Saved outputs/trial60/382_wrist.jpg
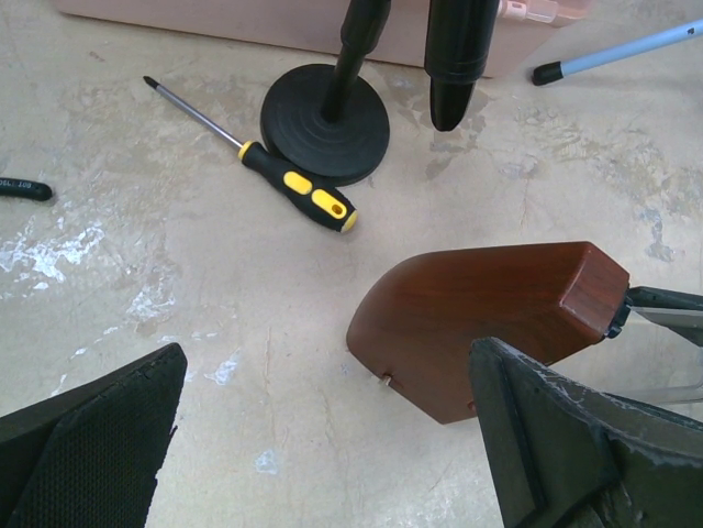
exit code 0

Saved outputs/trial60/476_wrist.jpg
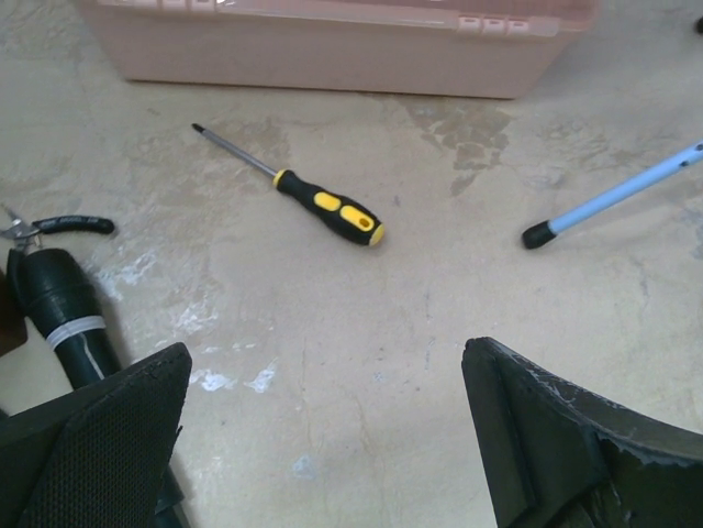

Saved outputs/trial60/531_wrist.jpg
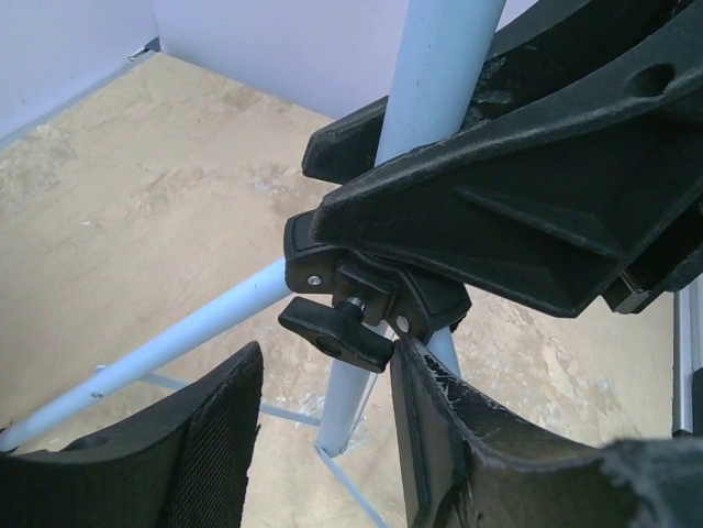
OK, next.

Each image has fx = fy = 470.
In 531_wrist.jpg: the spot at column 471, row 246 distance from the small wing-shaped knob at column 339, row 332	44 millimeters
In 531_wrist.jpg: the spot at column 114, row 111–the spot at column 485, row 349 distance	492 millimeters
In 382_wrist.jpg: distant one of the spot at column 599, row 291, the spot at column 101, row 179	The spot at column 101, row 179
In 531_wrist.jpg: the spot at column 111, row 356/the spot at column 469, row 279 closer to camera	The spot at column 469, row 279
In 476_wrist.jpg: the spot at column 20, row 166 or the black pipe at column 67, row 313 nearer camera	The black pipe at column 67, row 313
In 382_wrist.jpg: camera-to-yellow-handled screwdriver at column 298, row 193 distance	358 millimeters
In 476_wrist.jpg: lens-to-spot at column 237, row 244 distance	394 millimeters
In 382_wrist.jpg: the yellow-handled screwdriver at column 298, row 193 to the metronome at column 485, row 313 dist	186 millimeters
